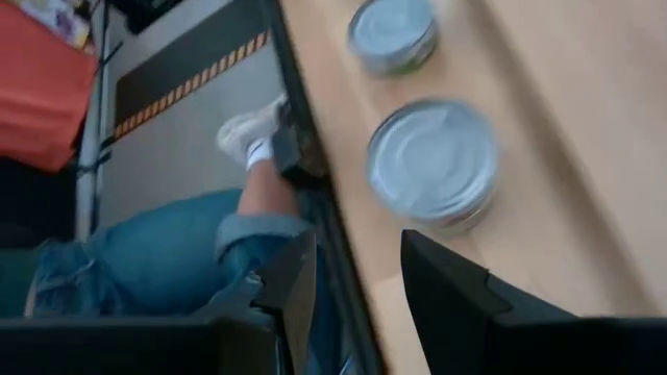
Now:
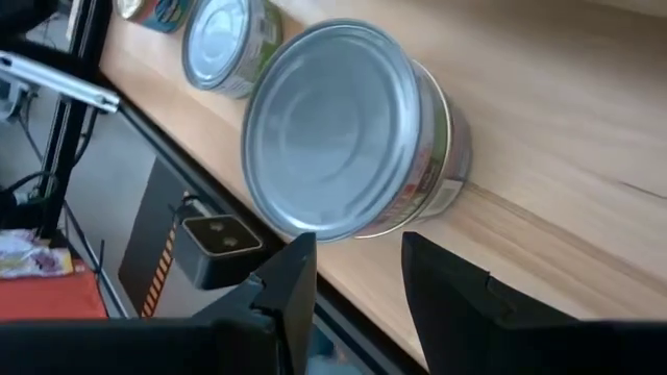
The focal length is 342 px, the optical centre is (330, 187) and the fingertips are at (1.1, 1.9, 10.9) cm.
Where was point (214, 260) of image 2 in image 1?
[297, 166]
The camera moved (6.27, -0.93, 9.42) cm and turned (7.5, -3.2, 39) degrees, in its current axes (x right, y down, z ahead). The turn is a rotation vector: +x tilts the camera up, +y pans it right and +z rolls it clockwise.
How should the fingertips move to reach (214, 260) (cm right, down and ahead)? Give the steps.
Match in image 1: (297, 166)
Lens distortion: small
Without the rotation = (297, 166) rotated by (-7.5, 3.2, -39) degrees = (324, 227)
Shift in x = 324 - 214 = 110 px
Pixels from centre = 324 - 330 = -6 px
Depth = (focal length * move right - pixels from centre * move ahead) / shift = (342 * 6.27 - (-6) * 9.42) / 110 = (2144.34 - (-56.52)) / 110 = 2200.86 / 110 = 20.0 cm
Right of the camera = (x - centre x) * depth / focal length = (214 - 330) * 20.0 / 342 = -6.8 cm
Down from the camera = (y - centre y) * depth / focal length = (260 - 187) * 20.0 / 342 = 4.3 cm
Offset = (right, down, depth) - fingertips = (-6.8, 4.3, 20.0) - (1.1, 1.9, 10.9) = (-7.9, 2.4, 9.1) cm
Would closing now pinch that exact spot? no
